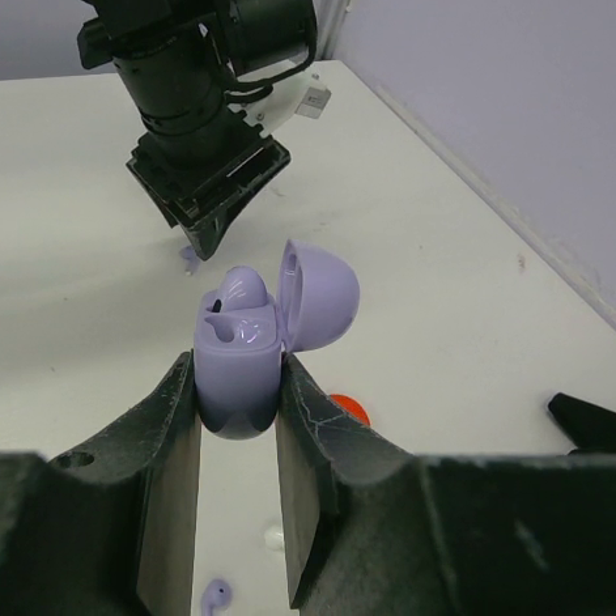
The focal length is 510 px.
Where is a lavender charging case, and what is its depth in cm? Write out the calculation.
Position in the image: (245, 328)
Edges: (199, 408), (325, 251)
Size in pixels = √((325 − 199)² + (408 − 251)²) = 201 px
Actual size ≈ 4.7 cm
Depth = focal length × actual size / size in pixels = 510 × 4.7 / 201 = 11.9 cm
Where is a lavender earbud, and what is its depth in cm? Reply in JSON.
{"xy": [219, 593], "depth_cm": 31.8}
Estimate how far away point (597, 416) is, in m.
0.445
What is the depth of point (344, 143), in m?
0.666
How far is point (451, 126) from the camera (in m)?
0.673
